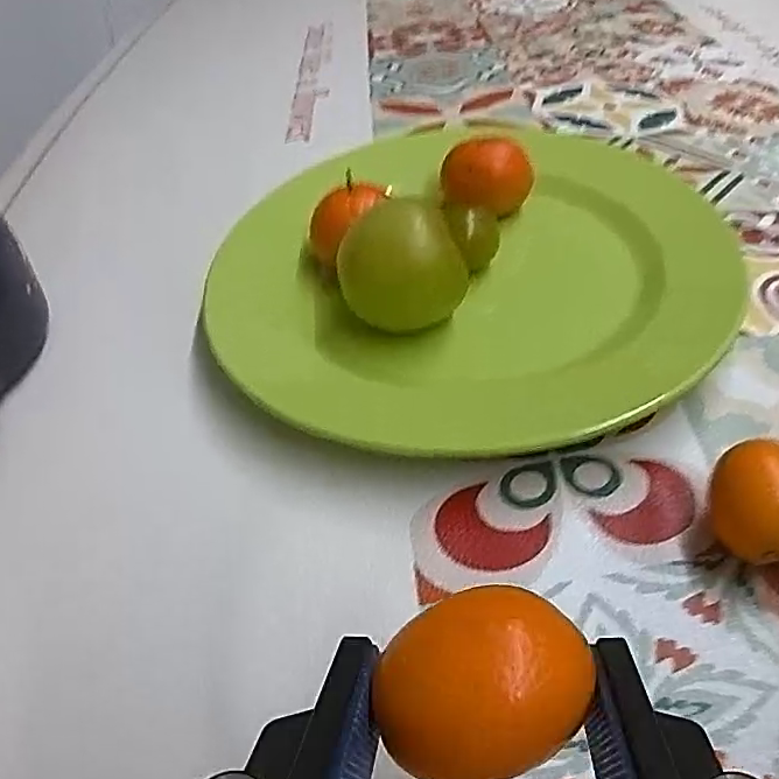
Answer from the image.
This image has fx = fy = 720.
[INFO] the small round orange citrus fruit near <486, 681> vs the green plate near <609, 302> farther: The green plate.
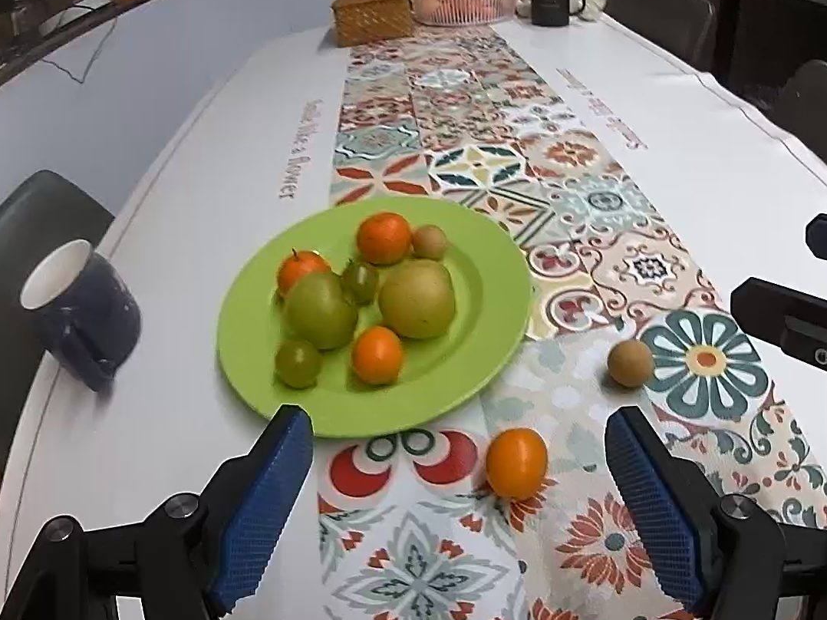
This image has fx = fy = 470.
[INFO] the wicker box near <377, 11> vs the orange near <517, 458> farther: The wicker box.
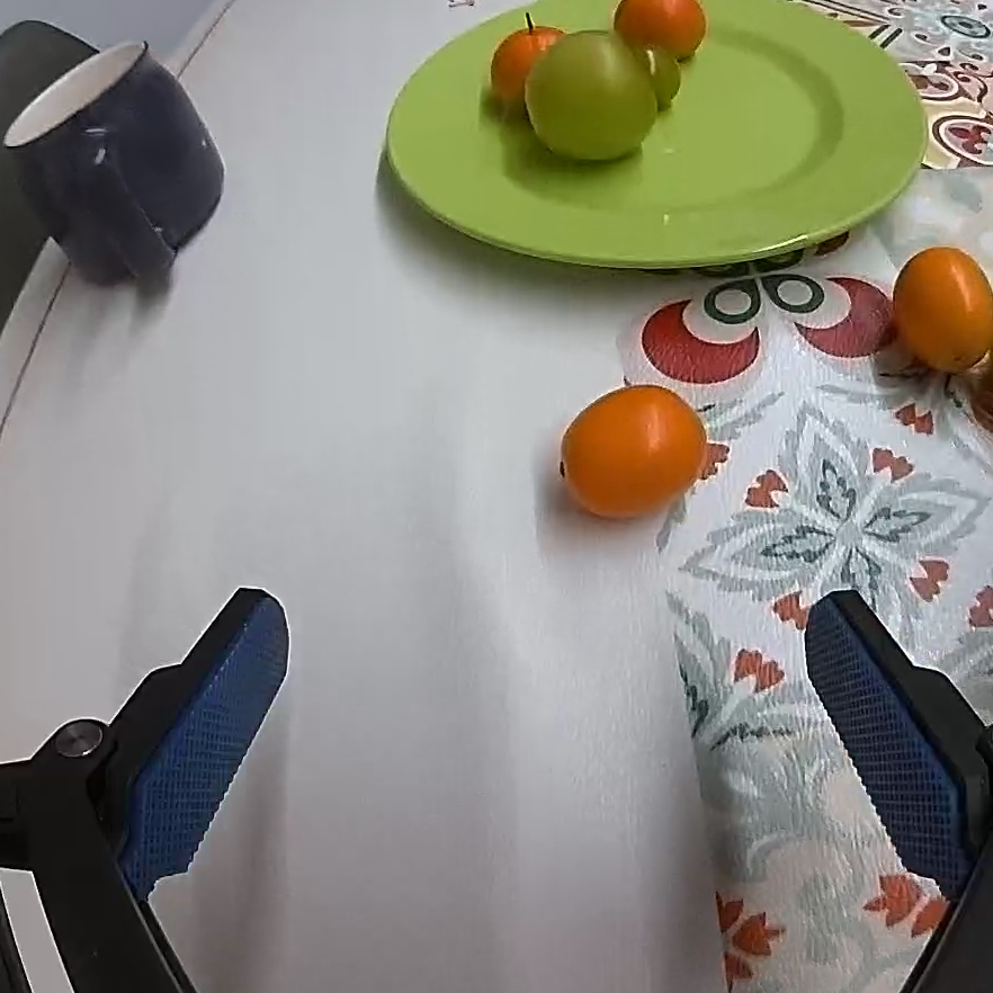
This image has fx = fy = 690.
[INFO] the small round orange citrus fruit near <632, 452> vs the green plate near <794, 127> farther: The green plate.
